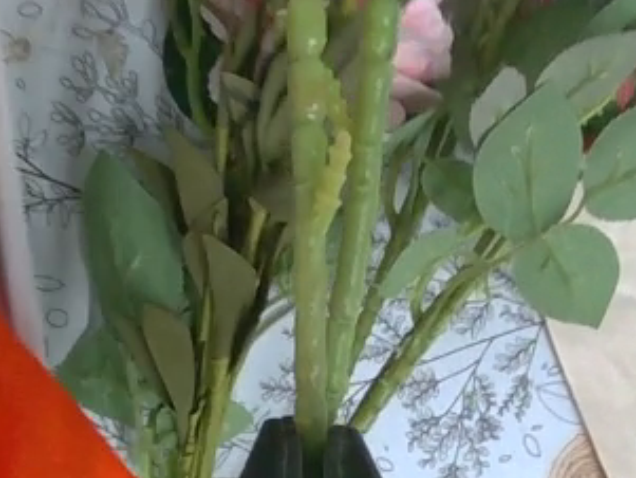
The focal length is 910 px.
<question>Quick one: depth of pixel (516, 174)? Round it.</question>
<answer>0.26 meters.</answer>
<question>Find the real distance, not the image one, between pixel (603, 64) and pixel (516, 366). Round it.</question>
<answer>0.12 meters.</answer>
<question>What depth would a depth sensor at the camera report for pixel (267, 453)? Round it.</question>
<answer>0.12 meters.</answer>
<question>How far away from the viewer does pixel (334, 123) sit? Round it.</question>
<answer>0.14 meters.</answer>
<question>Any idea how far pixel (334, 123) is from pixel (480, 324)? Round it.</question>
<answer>0.19 meters.</answer>
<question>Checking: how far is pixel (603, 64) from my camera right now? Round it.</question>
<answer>0.25 meters.</answer>
